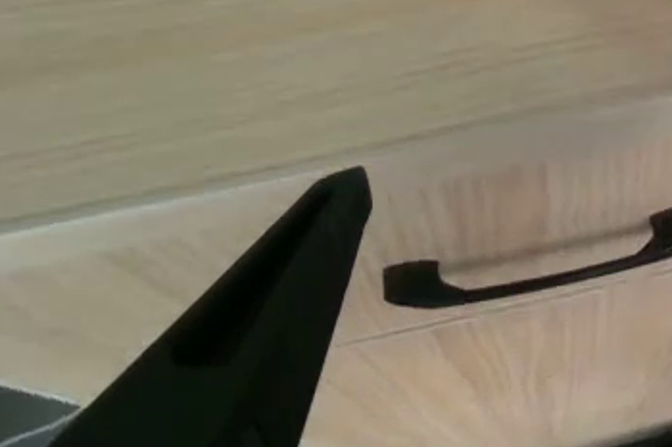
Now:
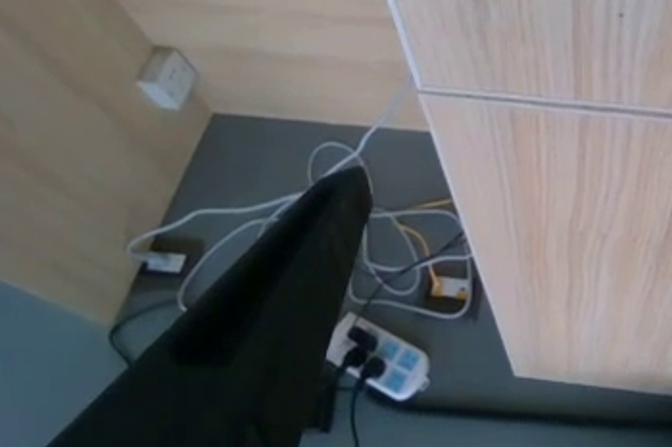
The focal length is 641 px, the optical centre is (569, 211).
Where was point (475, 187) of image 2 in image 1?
hidden
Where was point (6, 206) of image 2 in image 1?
out of view
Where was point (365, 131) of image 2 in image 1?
hidden
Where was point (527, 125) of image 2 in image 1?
hidden
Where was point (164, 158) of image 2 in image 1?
out of view
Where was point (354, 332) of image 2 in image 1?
out of view
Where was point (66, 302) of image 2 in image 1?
out of view
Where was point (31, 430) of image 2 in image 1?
out of view
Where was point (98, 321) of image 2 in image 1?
out of view
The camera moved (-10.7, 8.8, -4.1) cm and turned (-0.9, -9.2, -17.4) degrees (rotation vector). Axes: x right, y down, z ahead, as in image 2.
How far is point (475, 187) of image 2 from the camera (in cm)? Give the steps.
In image 1: hidden, so can't triangulate
Depth by eye ≈ 47.7 cm
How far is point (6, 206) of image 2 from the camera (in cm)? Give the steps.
In image 1: out of view, so can't triangulate
Depth by eye ≈ 96.9 cm
